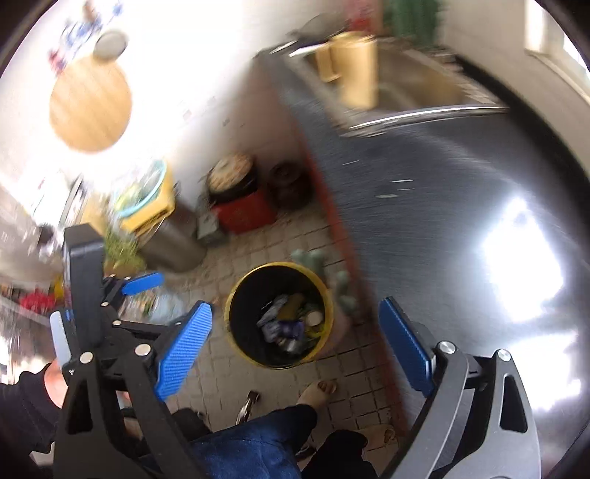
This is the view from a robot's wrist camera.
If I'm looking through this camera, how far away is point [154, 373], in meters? That's 0.064 m.
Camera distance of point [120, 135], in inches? It's about 27.8 in away.
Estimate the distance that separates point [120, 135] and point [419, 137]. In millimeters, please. Looks like 1114 mm.
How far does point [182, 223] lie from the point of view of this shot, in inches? 39.3 in or so.
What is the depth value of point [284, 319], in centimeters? Point [284, 319] sits about 64.1 cm away.
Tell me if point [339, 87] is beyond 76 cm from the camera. no
